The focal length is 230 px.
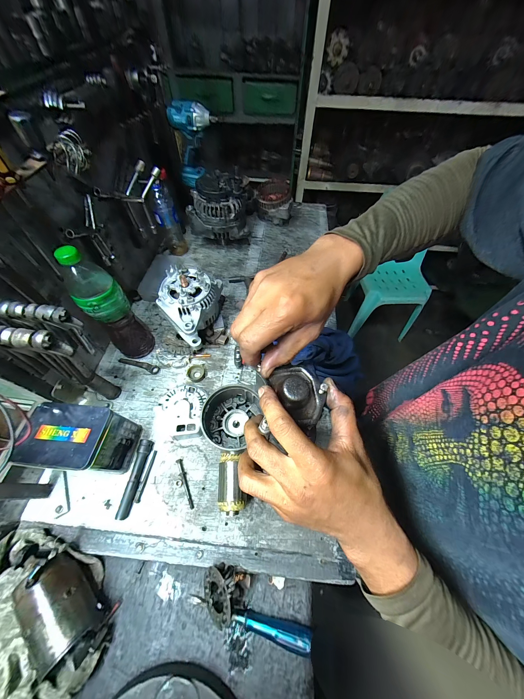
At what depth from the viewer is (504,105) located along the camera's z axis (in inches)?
39.88

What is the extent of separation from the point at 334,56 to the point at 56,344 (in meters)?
1.51

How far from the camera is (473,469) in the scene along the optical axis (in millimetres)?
214

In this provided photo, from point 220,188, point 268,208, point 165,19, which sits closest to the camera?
point 220,188

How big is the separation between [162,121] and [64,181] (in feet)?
1.46

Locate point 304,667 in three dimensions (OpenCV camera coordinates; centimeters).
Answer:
(6.3, 46.5, 33.9)

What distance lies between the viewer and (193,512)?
1.351ft

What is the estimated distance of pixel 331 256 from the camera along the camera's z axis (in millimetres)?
221

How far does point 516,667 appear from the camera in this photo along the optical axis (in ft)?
0.60

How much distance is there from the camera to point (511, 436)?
185 mm

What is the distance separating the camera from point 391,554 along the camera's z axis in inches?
7.62

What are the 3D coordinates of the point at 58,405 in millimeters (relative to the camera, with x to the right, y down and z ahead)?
(-336, 92, 383)

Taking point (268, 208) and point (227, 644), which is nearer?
point (227, 644)

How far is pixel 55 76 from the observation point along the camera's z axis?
38.4 centimetres

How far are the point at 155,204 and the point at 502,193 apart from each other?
2.301 ft

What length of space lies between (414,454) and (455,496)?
65mm

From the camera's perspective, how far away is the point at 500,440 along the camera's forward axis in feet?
0.63

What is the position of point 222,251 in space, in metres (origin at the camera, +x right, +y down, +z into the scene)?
(-0.137, -0.337, 0.796)

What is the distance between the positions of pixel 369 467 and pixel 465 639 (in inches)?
5.43

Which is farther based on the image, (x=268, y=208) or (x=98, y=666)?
(x=268, y=208)

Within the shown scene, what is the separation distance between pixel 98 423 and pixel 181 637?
0.35 m

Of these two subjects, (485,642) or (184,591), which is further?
(184,591)

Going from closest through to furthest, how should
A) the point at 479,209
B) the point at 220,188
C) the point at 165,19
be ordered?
the point at 479,209, the point at 220,188, the point at 165,19
